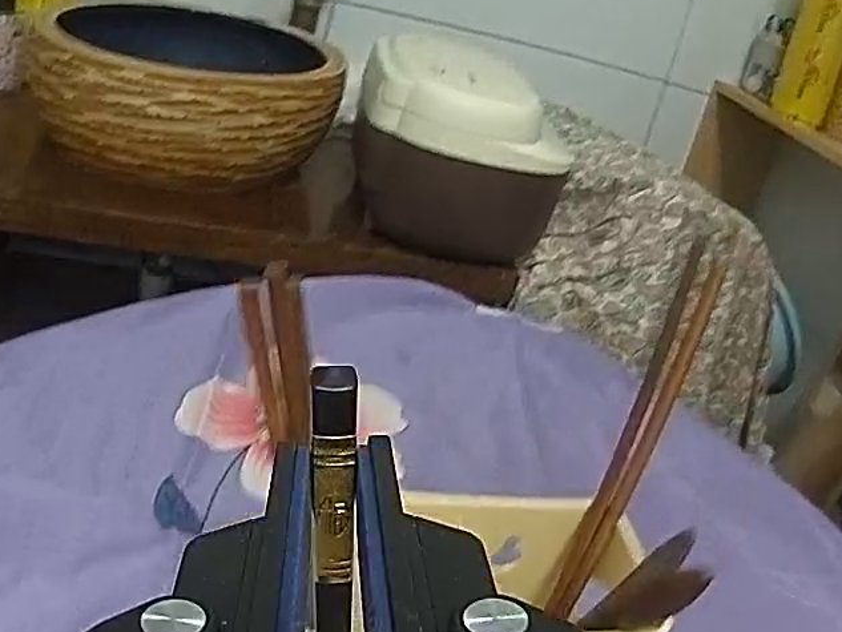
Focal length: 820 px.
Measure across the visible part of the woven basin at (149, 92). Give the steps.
True size ≈ 34.8 cm
Edges: (25, 66), (329, 127)
Size in the image = √((329 − 25)² + (127 − 66)²) = 310 px
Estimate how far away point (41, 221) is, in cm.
79.6
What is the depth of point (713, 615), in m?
0.456
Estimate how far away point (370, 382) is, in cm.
61.9
